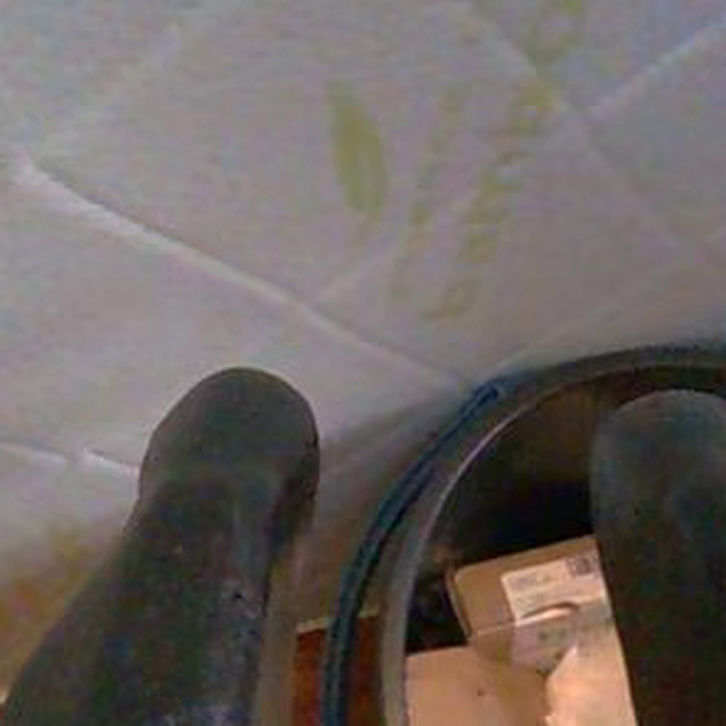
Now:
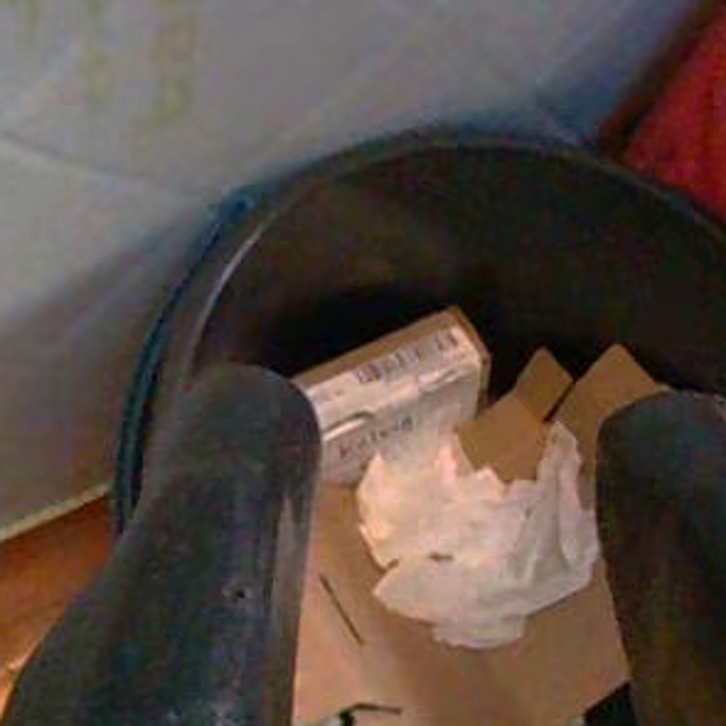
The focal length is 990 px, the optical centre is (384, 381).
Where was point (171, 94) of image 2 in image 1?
[460, 293]
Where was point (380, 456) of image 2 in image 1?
[576, 649]
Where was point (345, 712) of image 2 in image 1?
out of view
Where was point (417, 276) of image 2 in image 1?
hidden
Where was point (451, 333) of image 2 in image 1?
hidden
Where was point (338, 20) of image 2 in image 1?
[617, 247]
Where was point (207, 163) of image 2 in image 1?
[475, 353]
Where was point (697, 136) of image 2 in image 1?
out of view
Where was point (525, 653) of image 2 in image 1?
out of view
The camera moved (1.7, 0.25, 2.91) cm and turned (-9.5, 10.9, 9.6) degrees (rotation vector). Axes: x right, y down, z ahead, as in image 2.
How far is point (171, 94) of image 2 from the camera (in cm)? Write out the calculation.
In image 1: (460, 293)
Lens distortion: small
Corrected for the turn = (460, 293) rotated by (9.5, -10.9, -9.6) degrees = (240, 127)
Disparity in x = 240 − 171 = 69 px
Pixels from centre = 240 − 384 = -144 px
Depth = (focal length × move right − pixels from centre × move ahead) / disparity = (990 × 1.7 − (-144) × 2.91) / 69 = (1683 − (-419.04)) / 69 = 2102.04 / 69 = 30.5 cm
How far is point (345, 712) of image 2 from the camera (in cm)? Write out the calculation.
In image 1: out of view, so can't triangulate
Depth by eye ≈ 40.6 cm
